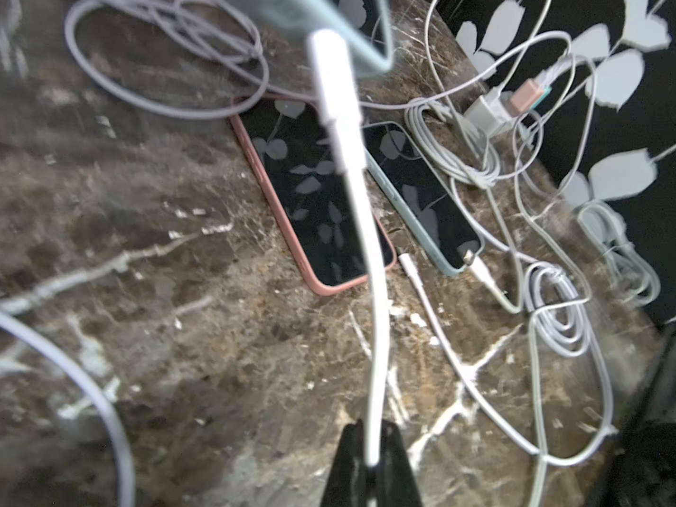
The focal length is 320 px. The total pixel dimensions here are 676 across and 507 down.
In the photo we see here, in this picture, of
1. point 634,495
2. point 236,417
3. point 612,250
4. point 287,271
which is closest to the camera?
point 236,417

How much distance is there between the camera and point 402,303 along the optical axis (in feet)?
0.75

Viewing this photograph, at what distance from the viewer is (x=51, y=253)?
0.15 m

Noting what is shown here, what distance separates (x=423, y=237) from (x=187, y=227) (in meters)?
0.17

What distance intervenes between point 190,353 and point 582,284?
0.44 meters

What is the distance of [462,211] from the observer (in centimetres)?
31.3

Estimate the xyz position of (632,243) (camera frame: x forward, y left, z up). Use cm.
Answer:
(48.1, -49.3, 1.6)

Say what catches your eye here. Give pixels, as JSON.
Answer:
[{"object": "white charging cable", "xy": [381, 326]}, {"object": "plug", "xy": [337, 108]}]

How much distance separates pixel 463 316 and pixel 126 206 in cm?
23.3

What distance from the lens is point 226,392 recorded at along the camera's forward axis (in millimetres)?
152

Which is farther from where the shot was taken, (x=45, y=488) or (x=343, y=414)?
(x=343, y=414)

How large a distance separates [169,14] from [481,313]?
1.078 feet

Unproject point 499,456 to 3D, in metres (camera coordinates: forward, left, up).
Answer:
(0.203, -0.109, -0.128)

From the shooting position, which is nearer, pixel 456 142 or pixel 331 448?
pixel 331 448

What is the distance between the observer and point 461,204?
0.32m

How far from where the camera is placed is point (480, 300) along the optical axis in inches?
10.69

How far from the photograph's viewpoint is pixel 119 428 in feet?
0.43

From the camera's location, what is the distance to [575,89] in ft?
1.69
